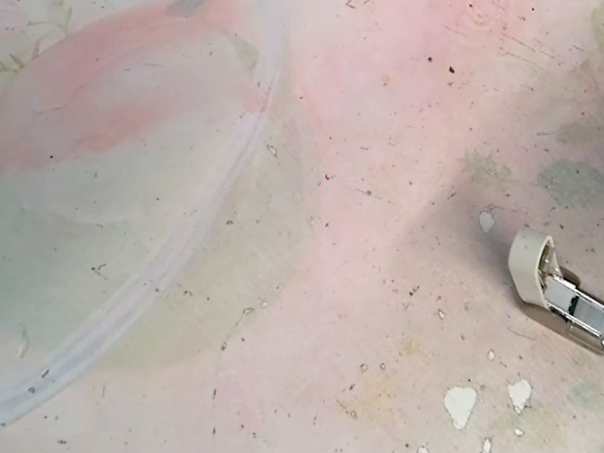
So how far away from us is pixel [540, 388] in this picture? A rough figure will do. 340 mm
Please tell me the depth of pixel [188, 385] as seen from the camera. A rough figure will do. 346 mm
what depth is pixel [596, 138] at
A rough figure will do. 370 mm
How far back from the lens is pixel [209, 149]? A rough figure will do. 373 mm
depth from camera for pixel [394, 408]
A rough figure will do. 341 mm
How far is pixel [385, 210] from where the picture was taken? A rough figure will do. 363 mm
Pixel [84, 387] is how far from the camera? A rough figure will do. 347 mm
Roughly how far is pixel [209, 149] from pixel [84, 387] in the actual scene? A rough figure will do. 134 mm
